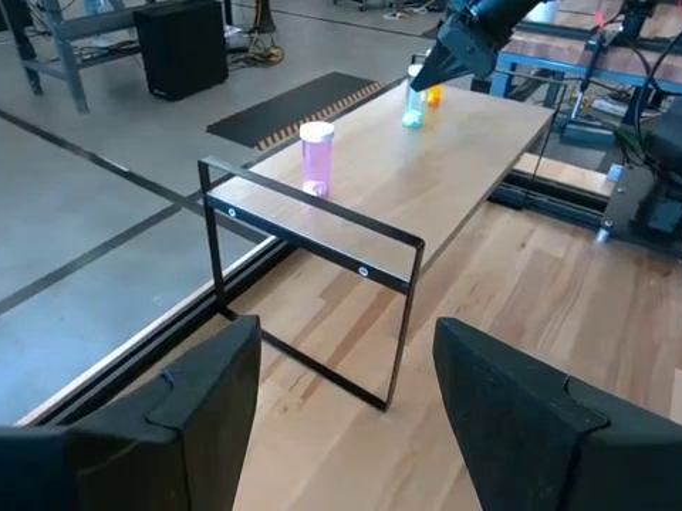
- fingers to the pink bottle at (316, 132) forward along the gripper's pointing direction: 276 millimeters
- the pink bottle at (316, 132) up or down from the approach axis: up
